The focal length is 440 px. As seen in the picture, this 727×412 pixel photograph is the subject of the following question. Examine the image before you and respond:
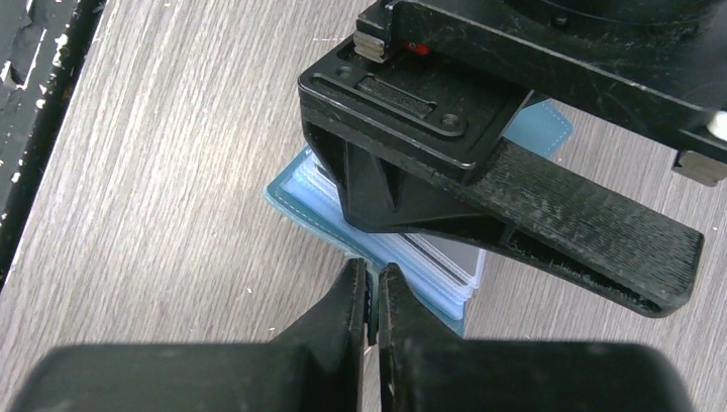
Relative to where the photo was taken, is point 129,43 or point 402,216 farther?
point 129,43

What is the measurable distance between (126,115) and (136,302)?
91mm

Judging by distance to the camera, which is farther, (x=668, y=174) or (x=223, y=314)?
(x=668, y=174)

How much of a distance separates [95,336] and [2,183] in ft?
0.272

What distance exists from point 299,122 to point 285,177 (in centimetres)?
6.6

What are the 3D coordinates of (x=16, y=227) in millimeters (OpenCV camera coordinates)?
(-162, 10, 208)

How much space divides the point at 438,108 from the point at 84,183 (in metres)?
0.185

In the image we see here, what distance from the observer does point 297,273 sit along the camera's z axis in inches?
9.05

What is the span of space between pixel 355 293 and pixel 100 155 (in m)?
0.167

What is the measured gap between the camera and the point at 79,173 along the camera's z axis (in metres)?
0.211

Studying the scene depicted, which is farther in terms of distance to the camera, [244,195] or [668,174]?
[668,174]

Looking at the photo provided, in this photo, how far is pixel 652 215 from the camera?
0.097m

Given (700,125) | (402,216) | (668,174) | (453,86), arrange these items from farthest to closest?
1. (668,174)
2. (402,216)
3. (453,86)
4. (700,125)

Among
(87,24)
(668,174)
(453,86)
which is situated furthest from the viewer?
(668,174)

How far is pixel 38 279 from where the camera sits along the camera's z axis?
8.24 inches

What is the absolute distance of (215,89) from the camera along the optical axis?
0.221 meters

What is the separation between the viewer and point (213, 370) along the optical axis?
0.032m

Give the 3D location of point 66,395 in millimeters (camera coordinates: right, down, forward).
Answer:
(-21, 14, 32)

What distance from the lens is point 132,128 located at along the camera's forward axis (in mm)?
215

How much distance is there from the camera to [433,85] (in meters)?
0.110

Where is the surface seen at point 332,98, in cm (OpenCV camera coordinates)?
(-0.7, -2.6, 10.8)

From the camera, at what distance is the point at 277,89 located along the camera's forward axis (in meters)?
0.226

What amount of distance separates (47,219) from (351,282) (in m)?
0.171
